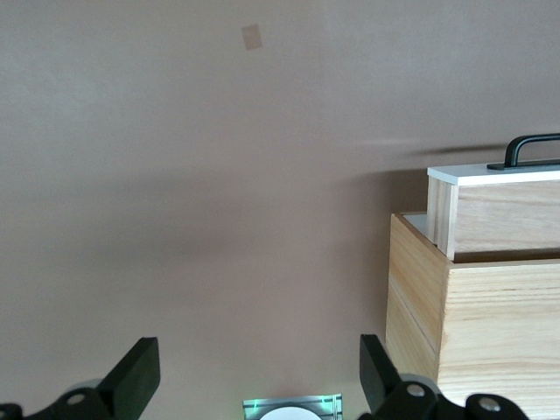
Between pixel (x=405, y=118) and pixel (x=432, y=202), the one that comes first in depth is pixel (x=432, y=202).
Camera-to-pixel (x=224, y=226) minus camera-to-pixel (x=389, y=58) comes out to 73 mm.
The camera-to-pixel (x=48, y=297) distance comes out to 595 mm.
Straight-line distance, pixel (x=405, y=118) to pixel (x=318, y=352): 436 mm.
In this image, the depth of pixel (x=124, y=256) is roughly 573 mm.
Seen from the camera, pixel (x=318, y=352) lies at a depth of 631 mm.
